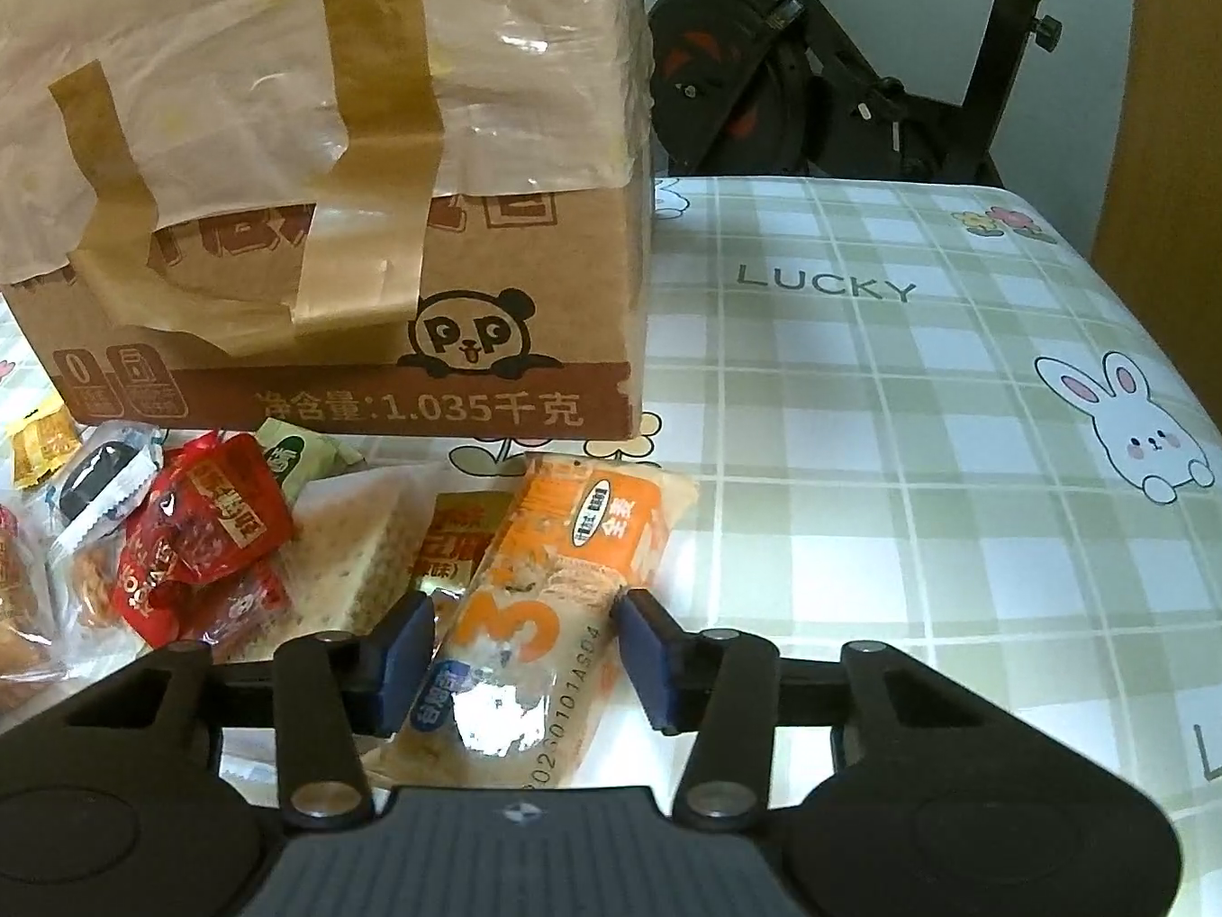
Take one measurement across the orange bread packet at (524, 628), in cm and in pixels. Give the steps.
True span ≈ 4.2 cm
Edges: (463, 596), (615, 678)
Span in the image = √((615 - 463)² + (678 - 596)²) = 173 px
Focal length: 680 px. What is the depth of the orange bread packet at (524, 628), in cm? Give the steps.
Depth = focal length × true span / span in the image = 680 × 4.2 / 173 = 16.5 cm
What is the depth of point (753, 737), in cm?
6.6
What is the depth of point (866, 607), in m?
0.170
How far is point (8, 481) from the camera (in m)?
0.280
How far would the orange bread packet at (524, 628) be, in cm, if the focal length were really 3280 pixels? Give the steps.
Depth = focal length × true span / span in the image = 3280 × 4.2 / 173 = 79.6 cm
